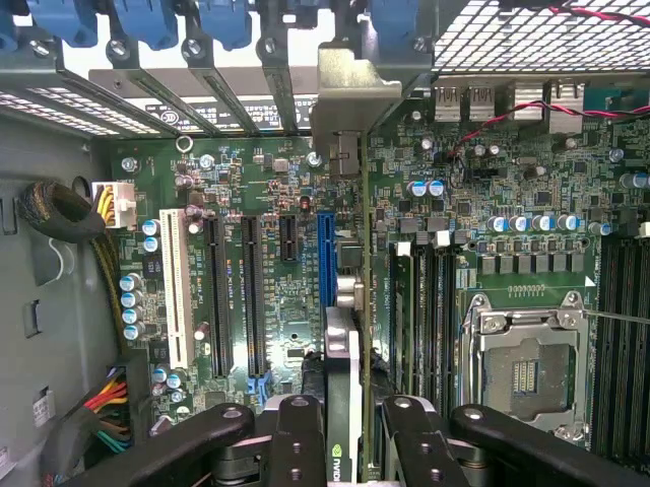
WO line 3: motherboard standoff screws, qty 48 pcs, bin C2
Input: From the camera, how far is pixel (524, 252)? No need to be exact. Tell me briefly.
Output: Roughly 287 millimeters.
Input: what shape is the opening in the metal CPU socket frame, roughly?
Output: Roughly square
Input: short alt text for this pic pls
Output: Robot gripper holding NVIDIA card over motherboard
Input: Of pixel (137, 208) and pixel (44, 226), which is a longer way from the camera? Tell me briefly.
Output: Pixel (137, 208) is the more distant one.
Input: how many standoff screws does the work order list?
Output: 48 pcs
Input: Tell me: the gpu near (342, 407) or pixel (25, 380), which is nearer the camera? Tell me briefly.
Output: The gpu near (342, 407) is in front.
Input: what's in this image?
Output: A wrist-camera view into an open computer case, with black gripper fingers around an NVIDIA-marked card held upright over a green motherboard that has an empty-looking CPU socket and several expansion slots.
